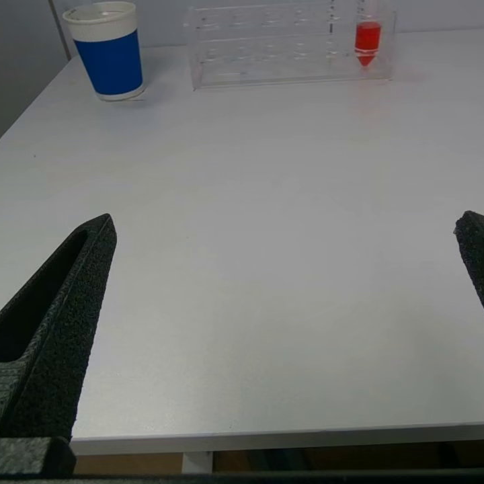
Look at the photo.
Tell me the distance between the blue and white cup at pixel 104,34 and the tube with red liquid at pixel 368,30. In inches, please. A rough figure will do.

~11 inches

